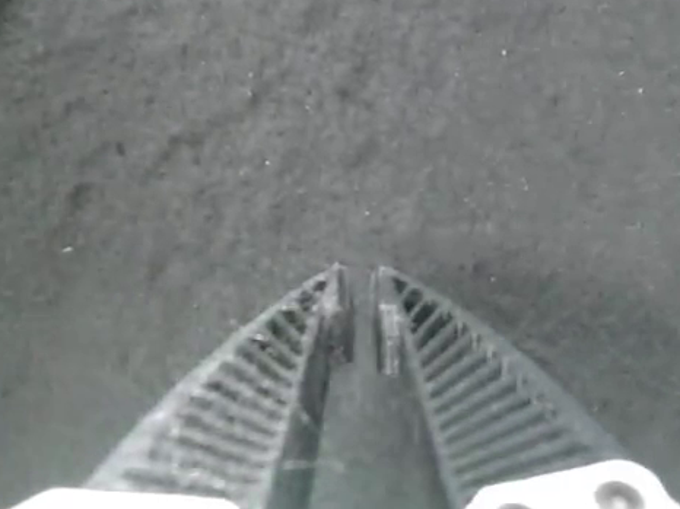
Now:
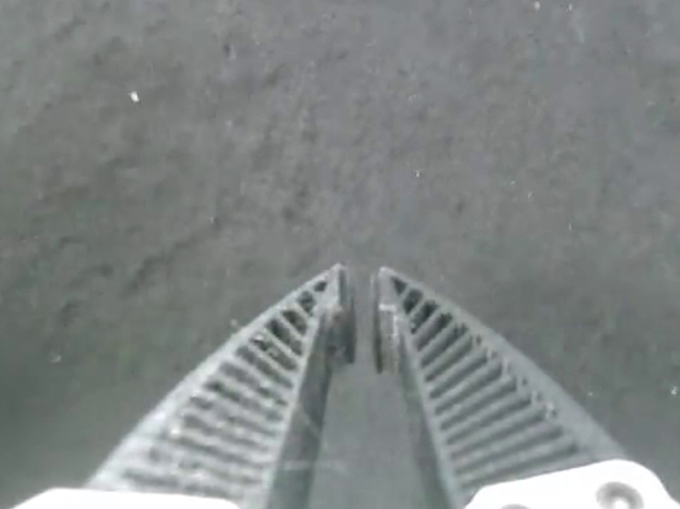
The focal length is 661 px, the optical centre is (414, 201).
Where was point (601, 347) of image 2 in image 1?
out of view
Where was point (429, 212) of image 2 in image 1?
[516, 102]
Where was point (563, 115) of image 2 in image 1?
out of view
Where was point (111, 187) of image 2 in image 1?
[125, 43]
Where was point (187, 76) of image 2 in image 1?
out of view
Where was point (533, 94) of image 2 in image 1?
out of view
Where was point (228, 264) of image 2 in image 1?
[268, 150]
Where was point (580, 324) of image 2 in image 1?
out of view
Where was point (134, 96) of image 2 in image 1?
out of view
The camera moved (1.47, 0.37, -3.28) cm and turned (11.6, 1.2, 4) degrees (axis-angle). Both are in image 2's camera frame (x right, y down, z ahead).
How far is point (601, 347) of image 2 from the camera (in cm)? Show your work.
Same point in image 1: out of view, so can't triangulate
Estimated depth ≈ 16.9 cm
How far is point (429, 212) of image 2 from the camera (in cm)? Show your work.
Same point in image 1: (516, 102)
Lens distortion: small
Corrected for the turn = (516, 102) rotated by (-11.6, -1.2, -4) degrees = (498, 230)
Parallax in x = 498 − 429 = 69 px
Pixels from centre = 498 − 414 = 84 px
Depth = (focal length × move right − pixels from centre × move ahead) / parallax = (661 × 1.47 − 84 × (-3.28)) / 69 = (971.67 − (-275.52)) / 69 = 1247.19 / 69 = 18.1 cm
